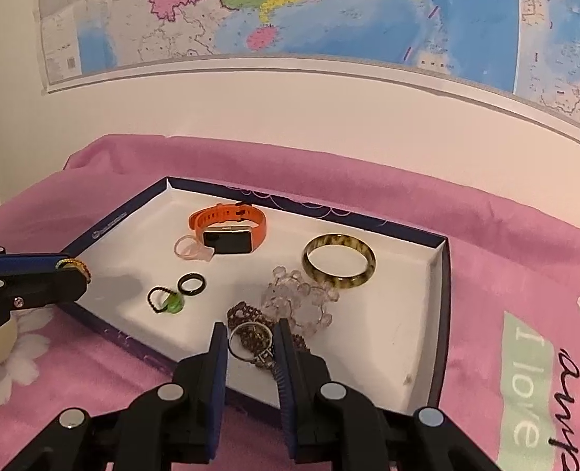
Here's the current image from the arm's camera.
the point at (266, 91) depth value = 0.354m
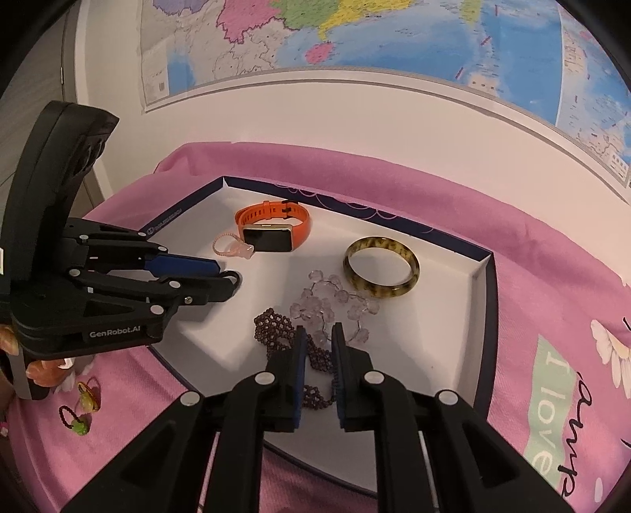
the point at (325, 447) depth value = 0.102m
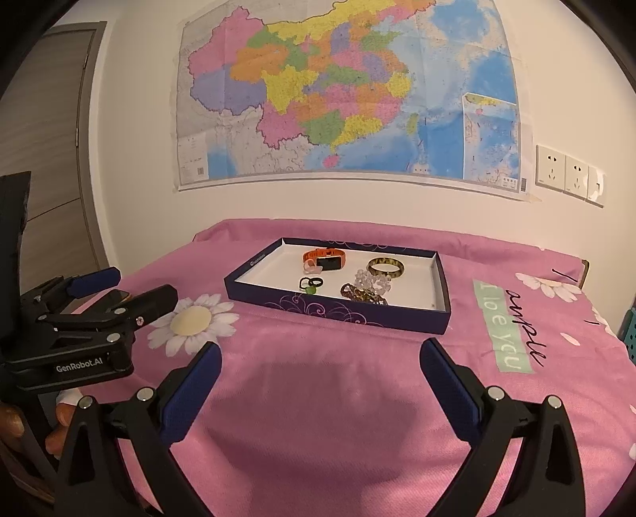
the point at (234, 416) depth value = 0.171m
